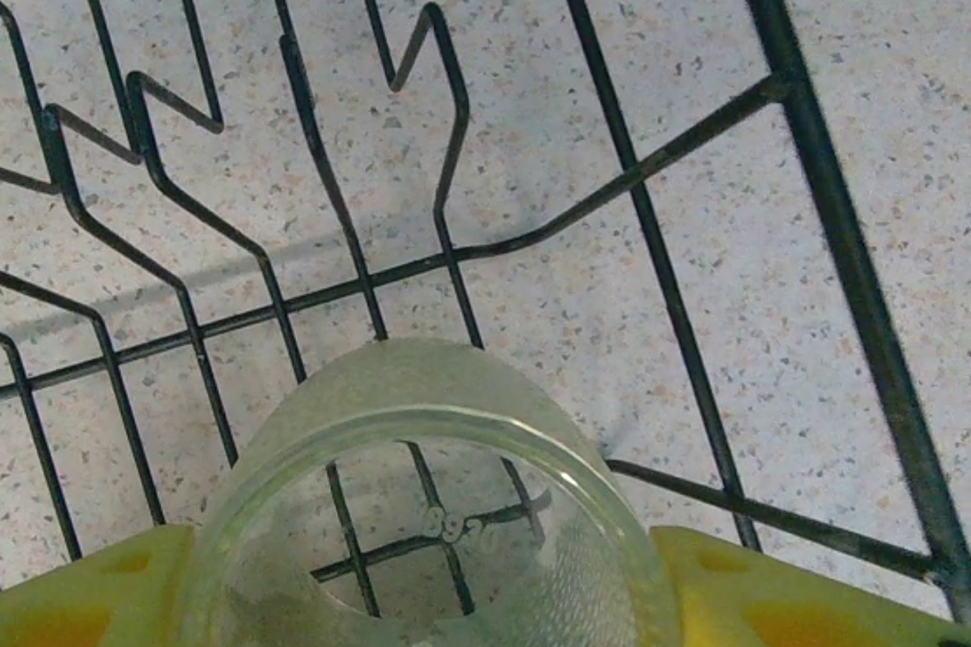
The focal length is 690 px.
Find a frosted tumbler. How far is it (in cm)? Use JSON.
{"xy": [420, 555], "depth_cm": 21.4}
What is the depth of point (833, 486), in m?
0.219
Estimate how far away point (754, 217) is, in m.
0.220
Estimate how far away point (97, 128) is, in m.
0.220
